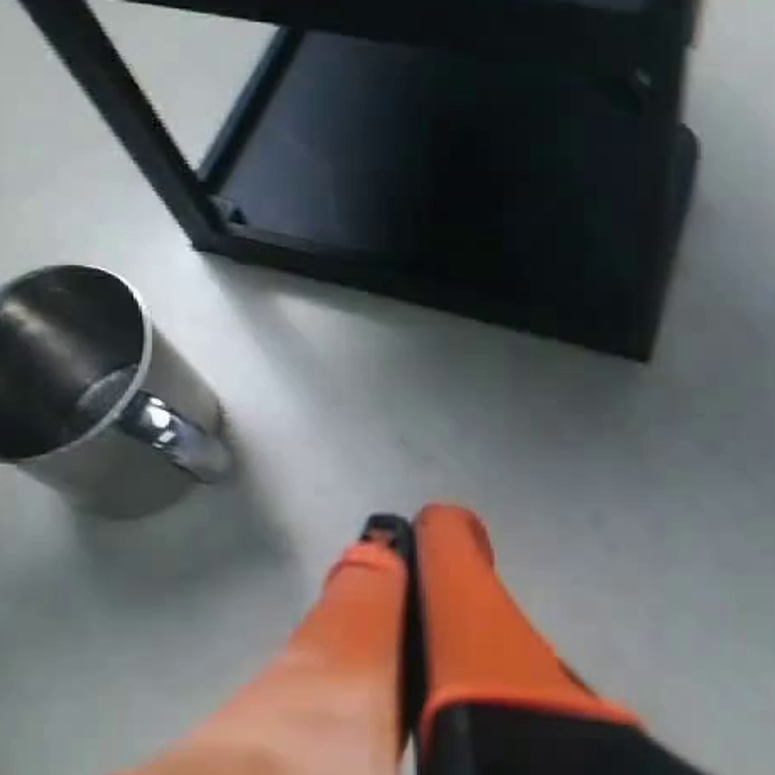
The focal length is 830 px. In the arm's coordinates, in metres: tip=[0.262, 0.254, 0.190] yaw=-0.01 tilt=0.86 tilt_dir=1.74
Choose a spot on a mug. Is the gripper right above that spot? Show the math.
Mug: pixel (59, 389)
Going straight down, the gripper lands at: (521, 710)
Offset right in the image: about -0.199 m
Offset up in the image: about 0.135 m
Image right, in the arm's axes = (cos(yaw), sin(yaw)) = (cos(-0.01), sin(-0.01)) = (1.000, -0.010)
Image up, in the arm's axes = (-sin(yaw), cos(yaw)) = (0.010, 1.000)
Move = offset right * image right + offset up * image up = -0.199 * (1.000, -0.010) + 0.135 * (0.010, 1.000) = (-0.198, 0.137) m
Goal = tip + move = (0.262, 0.254) + (-0.198, 0.137) = (0.064, 0.391) m
Length of the move = sqrt((-0.198)^2 + 0.137^2) = 0.241 m
Lined up (within 0.02 m)? 0.241 >= 0.02, so no
